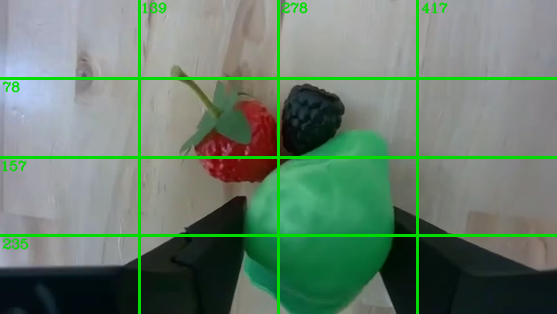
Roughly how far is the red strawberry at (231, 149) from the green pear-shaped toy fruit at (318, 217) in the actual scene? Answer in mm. Roughly 41 mm.
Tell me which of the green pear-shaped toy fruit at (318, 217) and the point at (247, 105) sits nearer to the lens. I'd say the green pear-shaped toy fruit at (318, 217).
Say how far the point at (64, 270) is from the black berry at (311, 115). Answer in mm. That's roughly 81 mm.
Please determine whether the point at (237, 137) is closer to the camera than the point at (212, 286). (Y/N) N.
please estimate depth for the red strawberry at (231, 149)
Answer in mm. I'd estimate 101 mm.
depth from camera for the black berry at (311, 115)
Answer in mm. About 101 mm from the camera.
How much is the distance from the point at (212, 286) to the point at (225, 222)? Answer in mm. Best guess: 18 mm.
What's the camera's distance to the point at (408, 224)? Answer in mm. I'd estimate 80 mm.
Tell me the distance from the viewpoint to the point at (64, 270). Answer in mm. Looks like 35 mm.
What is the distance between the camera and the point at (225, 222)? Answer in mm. It's about 81 mm away.
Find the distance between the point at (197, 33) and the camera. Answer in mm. Maybe 119 mm.
